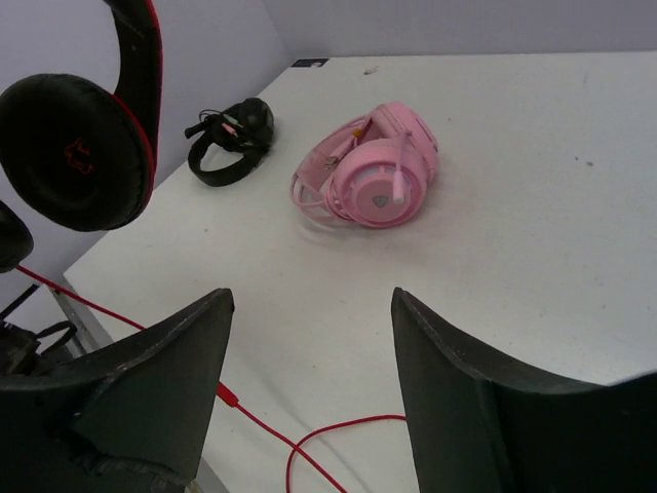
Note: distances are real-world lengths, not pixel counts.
From the spot at x=163, y=108 to the spot at x=441, y=445 it is 88.1 cm.
In camera coordinates, the spot at x=441, y=445 has a depth of 8.7 cm.
Between the spot at x=421, y=270 and the spot at x=545, y=77, the more distant from the lens is the spot at x=545, y=77.
Seen from the camera, of the spot at x=561, y=321 and the spot at x=272, y=103 the further one is the spot at x=272, y=103.
Weighing the spot at x=359, y=356 against the spot at x=163, y=108 for camera distance, the nearer is the spot at x=359, y=356.
As the crow flies, the spot at x=545, y=77 to the spot at x=561, y=321 is 38.8 cm.
Between the spot at x=359, y=356 and the spot at x=272, y=103, the distance is 64.9 cm.
